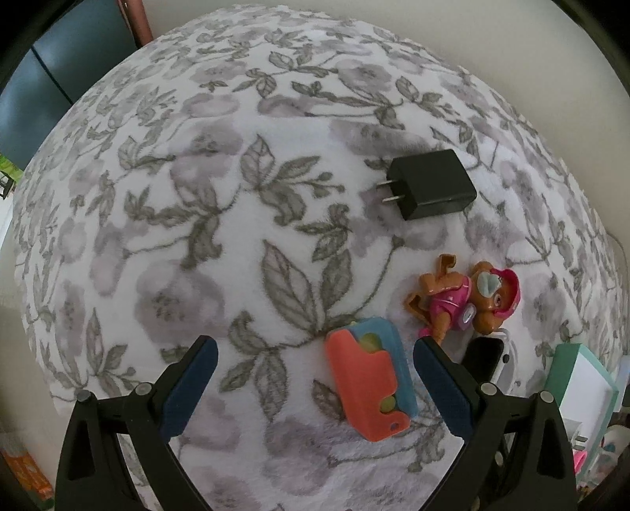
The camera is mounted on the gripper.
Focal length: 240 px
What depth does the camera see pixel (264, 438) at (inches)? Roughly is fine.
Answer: I'd say 5 inches.
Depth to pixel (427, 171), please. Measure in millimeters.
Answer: Close to 135 millimeters.
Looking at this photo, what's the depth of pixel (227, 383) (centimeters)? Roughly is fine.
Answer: 13 centimeters, roughly.
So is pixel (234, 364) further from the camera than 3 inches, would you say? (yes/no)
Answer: Yes.
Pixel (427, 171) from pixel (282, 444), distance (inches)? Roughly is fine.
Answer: Roughly 8 inches.
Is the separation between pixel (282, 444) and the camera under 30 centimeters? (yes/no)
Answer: Yes.
